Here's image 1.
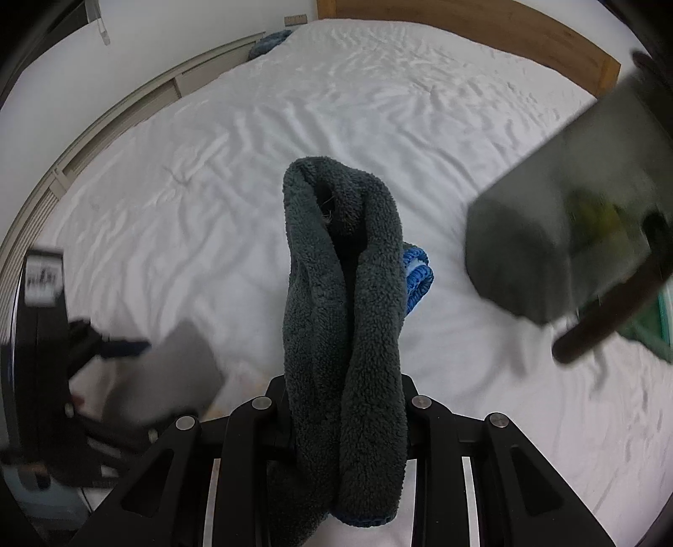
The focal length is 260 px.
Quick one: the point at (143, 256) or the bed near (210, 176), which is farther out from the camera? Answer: the bed near (210, 176)
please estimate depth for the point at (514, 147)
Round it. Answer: about 9 in
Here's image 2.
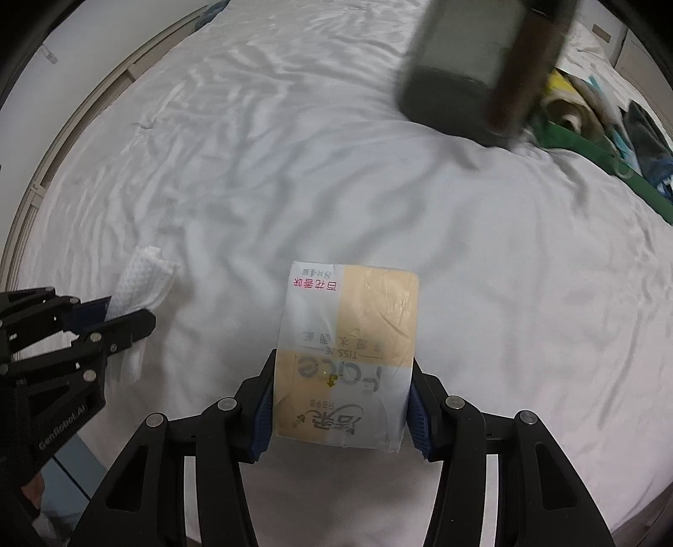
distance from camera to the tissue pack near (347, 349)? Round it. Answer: about 3 in
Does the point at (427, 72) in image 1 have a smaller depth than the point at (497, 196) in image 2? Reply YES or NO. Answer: NO
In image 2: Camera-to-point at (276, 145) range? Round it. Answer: about 8 in
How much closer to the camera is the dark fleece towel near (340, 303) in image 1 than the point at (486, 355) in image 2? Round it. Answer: 2 in
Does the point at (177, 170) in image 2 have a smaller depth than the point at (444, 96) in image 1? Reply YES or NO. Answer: YES
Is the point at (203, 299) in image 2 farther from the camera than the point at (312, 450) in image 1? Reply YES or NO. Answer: YES
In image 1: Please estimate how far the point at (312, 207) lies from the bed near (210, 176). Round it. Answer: about 6 in
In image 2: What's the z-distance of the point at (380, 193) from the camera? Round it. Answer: about 7 in
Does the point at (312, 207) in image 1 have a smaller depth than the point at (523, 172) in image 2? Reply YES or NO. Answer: YES
